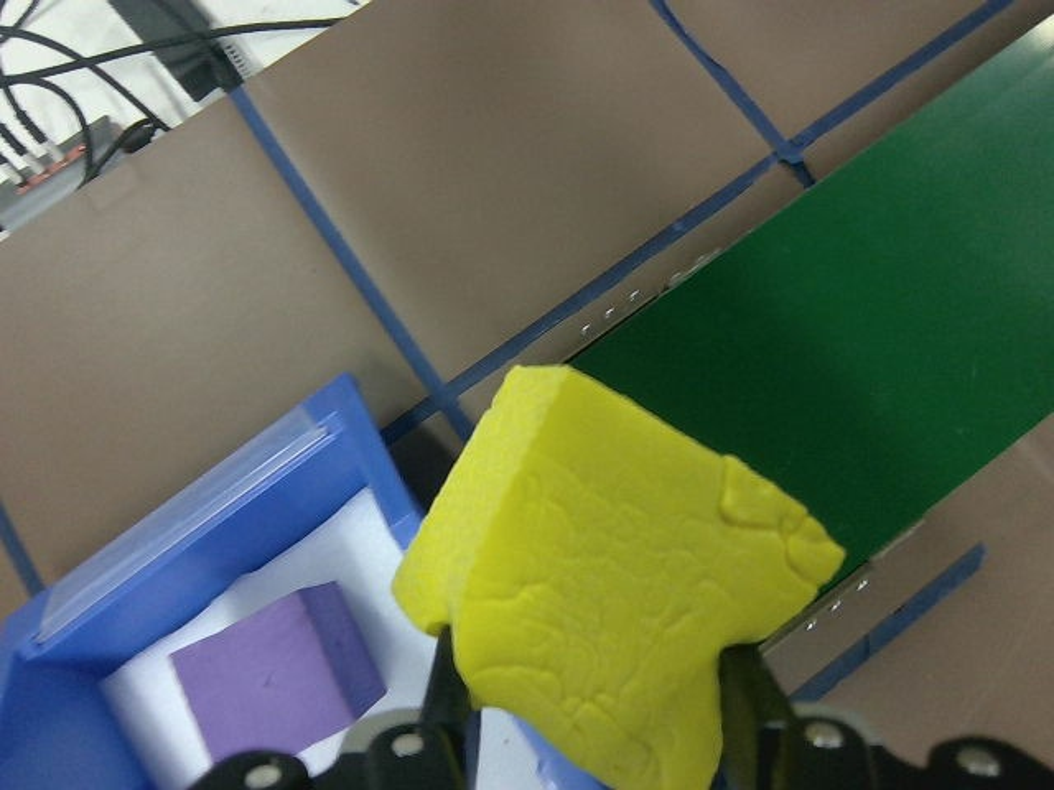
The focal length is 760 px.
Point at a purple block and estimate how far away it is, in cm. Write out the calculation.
Pixel: (287, 675)
Edges: (197, 721), (361, 639)
Apparent span = sqrt((361 - 197)**2 + (721 - 639)**2) = 183 px
Actual span ~ 7.4 cm
Depth = focal length * actual span / apparent span = 760 * 7.4 / 183 = 30.7 cm
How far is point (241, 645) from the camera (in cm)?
31.0
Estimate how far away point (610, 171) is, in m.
0.449
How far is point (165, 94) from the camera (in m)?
0.503
